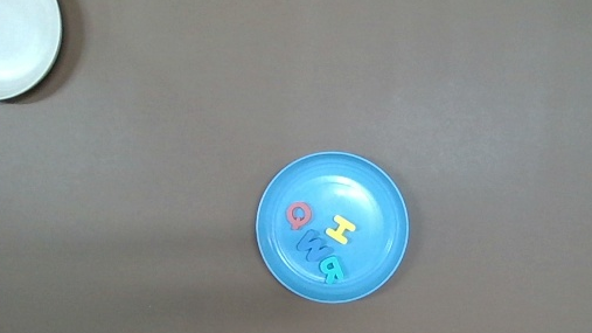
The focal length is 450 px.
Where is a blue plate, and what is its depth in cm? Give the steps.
Pixel: (333, 228)
Opposite edges: (256, 227), (408, 227)
Apparent span = 408 - 256 = 152 px
True span ≈ 19.8 cm
Depth = focal length · true span / apparent span = 450 · 19.8 / 152 = 58.6 cm
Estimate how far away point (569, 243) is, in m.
0.60
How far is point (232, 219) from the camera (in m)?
0.62
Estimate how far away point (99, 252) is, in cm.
62.8
